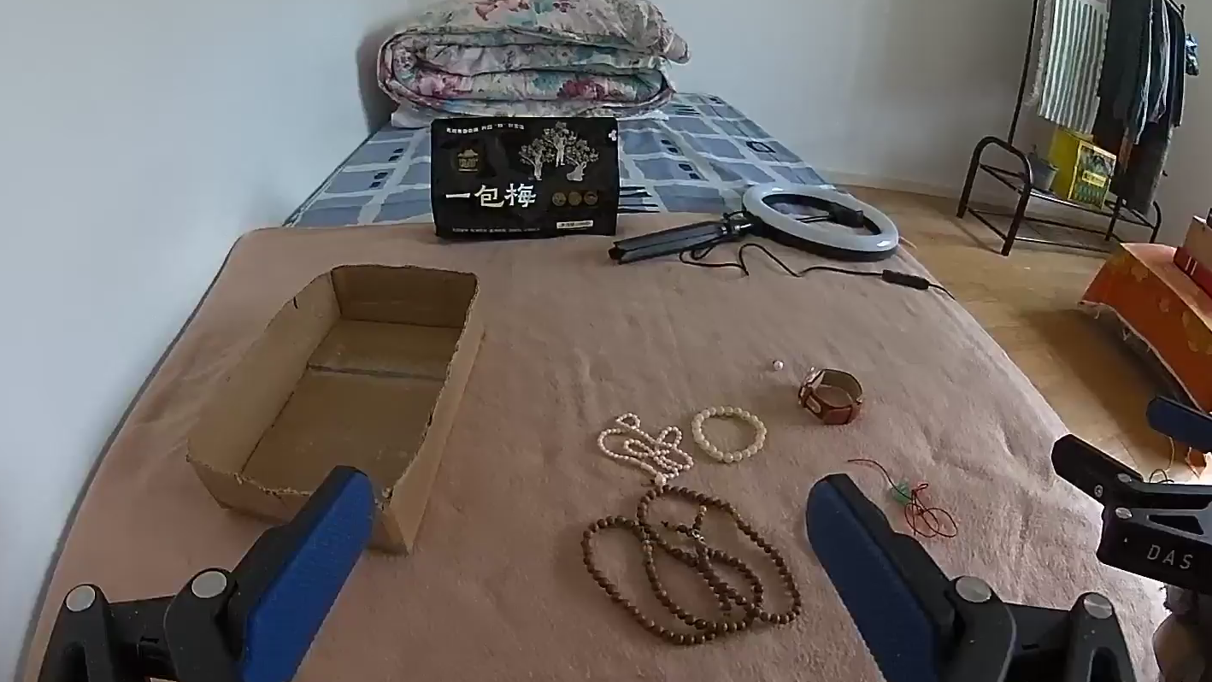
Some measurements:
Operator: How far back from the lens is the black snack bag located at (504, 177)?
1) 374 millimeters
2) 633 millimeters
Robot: 2
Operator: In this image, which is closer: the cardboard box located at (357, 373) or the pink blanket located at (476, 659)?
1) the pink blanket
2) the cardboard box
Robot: 1
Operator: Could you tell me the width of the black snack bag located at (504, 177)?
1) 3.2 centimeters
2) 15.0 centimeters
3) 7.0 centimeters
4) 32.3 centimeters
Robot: 2
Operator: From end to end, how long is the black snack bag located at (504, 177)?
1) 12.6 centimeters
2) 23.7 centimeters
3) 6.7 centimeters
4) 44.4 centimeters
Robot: 2
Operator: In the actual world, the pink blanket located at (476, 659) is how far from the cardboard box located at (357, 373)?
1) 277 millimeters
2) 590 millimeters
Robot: 1
